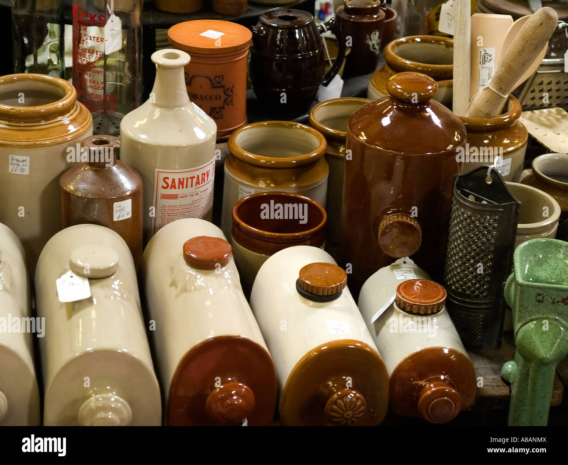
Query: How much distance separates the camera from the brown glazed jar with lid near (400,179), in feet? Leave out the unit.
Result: 4.2
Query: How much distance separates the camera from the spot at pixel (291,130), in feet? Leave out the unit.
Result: 4.9
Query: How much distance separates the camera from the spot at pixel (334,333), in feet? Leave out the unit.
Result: 3.8
